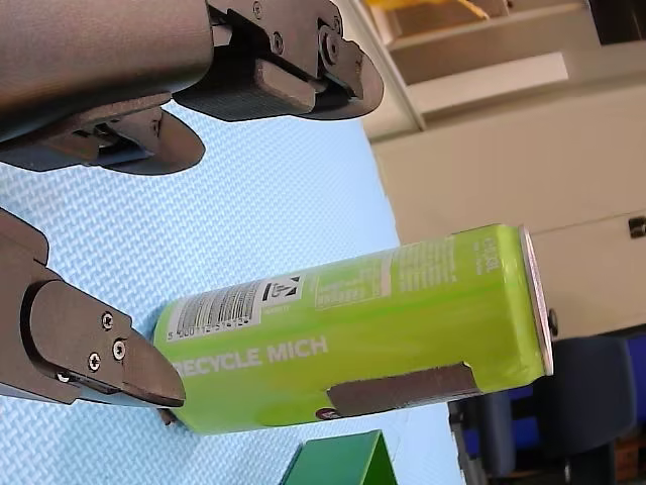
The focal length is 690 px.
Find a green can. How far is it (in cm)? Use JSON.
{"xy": [434, 320], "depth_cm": 20.6}
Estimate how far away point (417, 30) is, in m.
2.343
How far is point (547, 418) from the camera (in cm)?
219.4
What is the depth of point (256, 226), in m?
0.366
